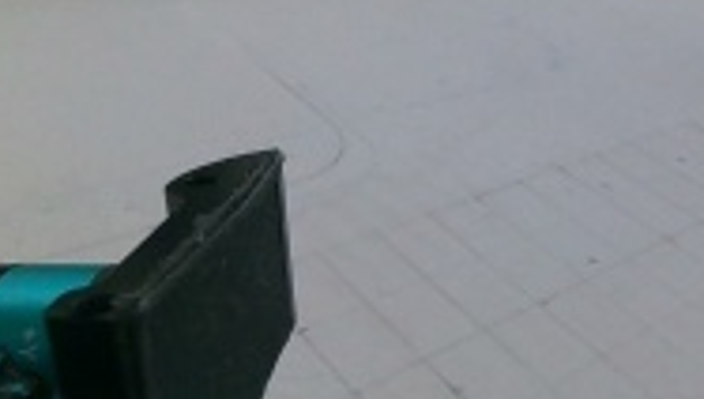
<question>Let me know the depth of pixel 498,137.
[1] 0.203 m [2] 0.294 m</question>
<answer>[2] 0.294 m</answer>
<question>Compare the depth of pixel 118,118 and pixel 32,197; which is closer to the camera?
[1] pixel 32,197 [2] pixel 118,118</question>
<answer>[1] pixel 32,197</answer>
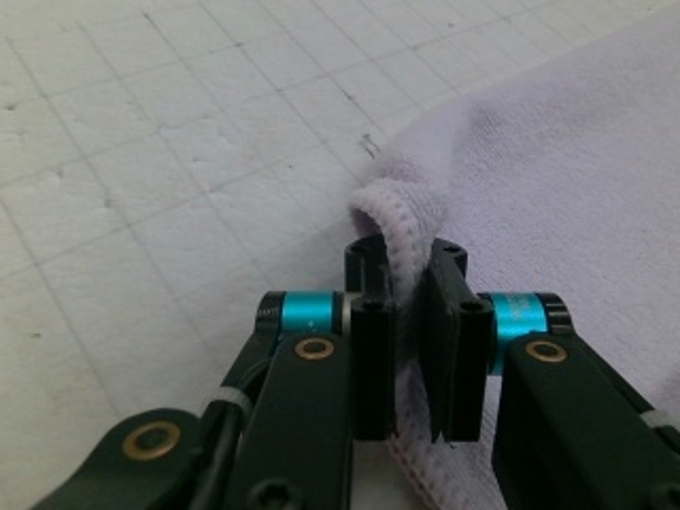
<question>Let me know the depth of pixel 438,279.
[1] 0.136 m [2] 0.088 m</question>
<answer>[2] 0.088 m</answer>
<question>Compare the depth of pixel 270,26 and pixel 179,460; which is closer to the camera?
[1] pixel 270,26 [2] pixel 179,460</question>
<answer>[2] pixel 179,460</answer>
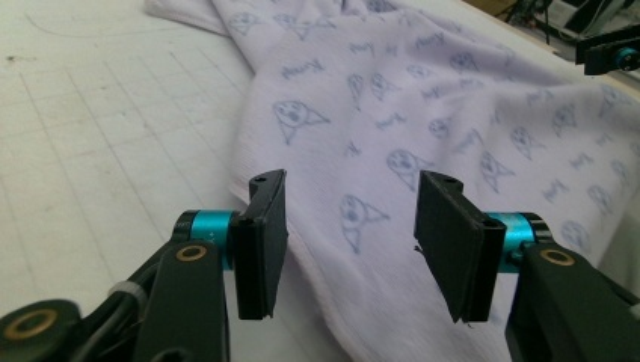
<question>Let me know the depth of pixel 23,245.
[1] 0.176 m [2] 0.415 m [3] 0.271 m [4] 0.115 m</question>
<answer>[4] 0.115 m</answer>
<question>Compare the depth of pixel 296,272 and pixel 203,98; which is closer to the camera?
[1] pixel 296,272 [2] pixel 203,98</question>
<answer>[1] pixel 296,272</answer>
